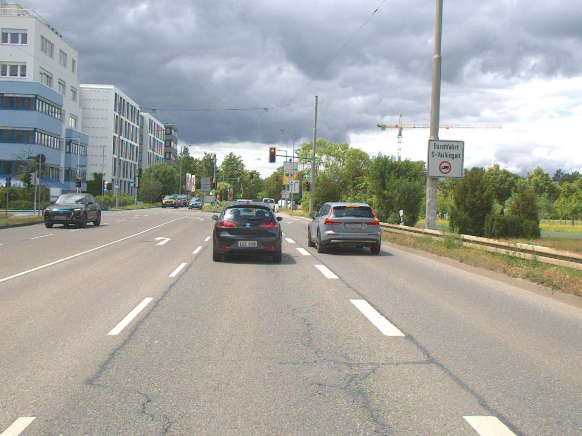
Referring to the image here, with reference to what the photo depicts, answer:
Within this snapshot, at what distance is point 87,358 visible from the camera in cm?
676

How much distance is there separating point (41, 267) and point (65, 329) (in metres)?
7.50

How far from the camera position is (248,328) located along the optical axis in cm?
843

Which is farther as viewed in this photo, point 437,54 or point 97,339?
point 437,54

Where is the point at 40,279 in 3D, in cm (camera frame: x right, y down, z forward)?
(-467, 110, 1295)

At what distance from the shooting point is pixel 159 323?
28.4ft

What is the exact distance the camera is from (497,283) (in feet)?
44.7

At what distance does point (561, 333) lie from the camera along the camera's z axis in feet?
27.9

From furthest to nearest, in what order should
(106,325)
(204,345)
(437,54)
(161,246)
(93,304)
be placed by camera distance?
(437,54), (161,246), (93,304), (106,325), (204,345)

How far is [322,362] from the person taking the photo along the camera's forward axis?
7.04 meters

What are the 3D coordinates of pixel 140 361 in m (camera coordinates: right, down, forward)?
(-1.44, 1.30, 6.66)

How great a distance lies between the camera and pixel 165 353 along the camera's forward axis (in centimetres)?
699

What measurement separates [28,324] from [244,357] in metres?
3.13

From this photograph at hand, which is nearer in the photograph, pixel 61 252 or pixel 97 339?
pixel 97 339

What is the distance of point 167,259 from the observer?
1784 cm

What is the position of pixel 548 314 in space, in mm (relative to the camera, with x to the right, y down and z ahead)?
(3661, 1301, 10000)

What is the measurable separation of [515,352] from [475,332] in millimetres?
1128

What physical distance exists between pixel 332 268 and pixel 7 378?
1079 centimetres

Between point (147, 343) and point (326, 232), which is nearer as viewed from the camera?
point (147, 343)

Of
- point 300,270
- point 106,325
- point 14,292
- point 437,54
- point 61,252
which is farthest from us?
point 437,54

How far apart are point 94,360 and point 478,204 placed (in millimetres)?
48094

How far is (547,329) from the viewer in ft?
28.9

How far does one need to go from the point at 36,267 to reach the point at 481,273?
9721 millimetres
